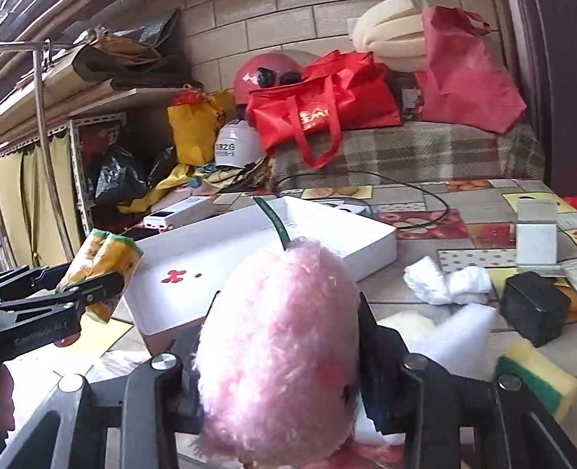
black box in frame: Yep.
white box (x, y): (188, 275)
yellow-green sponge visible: Yep.
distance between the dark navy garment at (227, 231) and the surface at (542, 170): Not visible.
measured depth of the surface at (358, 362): 8.9 cm.
